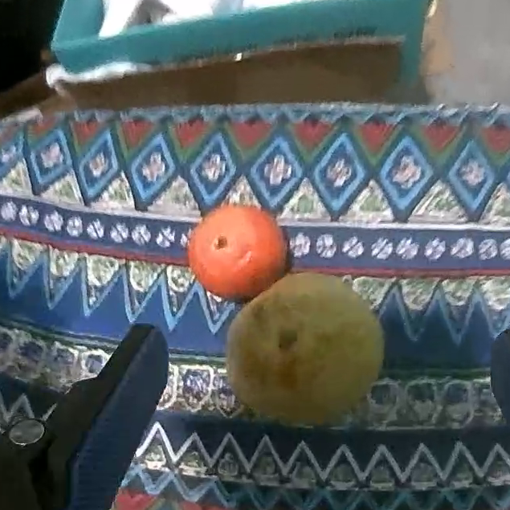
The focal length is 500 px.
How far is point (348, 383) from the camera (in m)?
0.166
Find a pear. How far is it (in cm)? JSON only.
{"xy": [304, 349], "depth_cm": 15.8}
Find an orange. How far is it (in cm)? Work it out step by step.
Position in the image: (238, 249)
Endpoints: (196, 278), (278, 223)
Size in the image = √((278 - 196)² + (278 - 223)²) = 99 px
True size ≈ 4.5 cm
Depth = focal length × true size / size in the image = 500 × 4.5 / 99 = 22.7 cm
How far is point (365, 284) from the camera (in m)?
0.249
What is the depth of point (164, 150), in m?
0.278
